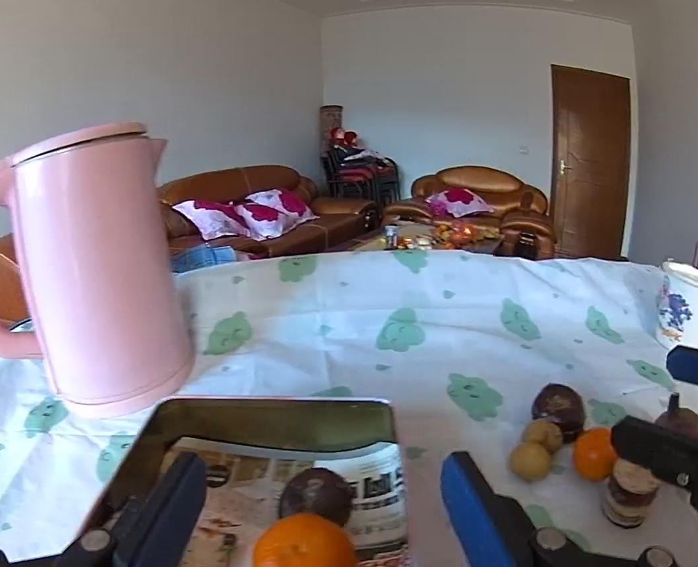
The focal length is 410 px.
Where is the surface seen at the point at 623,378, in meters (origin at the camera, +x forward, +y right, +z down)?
(0.321, 0.269, 0.078)

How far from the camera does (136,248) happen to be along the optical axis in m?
0.28

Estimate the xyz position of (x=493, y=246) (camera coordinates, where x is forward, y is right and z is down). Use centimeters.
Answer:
(222.8, 82.6, -23.1)

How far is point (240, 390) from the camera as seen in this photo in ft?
1.03

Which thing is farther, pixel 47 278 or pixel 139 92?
pixel 139 92

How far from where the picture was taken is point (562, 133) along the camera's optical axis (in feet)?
11.87

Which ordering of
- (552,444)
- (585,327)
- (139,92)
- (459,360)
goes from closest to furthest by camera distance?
1. (552,444)
2. (459,360)
3. (585,327)
4. (139,92)

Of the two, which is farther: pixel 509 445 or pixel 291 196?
pixel 291 196

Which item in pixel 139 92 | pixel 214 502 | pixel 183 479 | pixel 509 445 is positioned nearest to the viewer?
pixel 183 479

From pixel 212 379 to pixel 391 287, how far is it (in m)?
0.22

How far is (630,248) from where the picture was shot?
139.96 inches

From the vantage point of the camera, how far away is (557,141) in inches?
144.06

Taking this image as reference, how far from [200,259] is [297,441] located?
143.9cm

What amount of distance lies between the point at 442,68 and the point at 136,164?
4.43 m

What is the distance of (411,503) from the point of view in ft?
0.67

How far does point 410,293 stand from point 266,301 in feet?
0.51

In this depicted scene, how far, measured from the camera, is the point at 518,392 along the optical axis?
0.31 m

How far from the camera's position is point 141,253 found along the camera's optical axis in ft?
0.93

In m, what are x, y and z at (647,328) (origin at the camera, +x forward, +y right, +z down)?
(0.432, 0.397, 0.039)

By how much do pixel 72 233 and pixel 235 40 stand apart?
3706mm

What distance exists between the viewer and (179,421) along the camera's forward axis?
23.5 cm

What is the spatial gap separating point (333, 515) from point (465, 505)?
0.12 meters
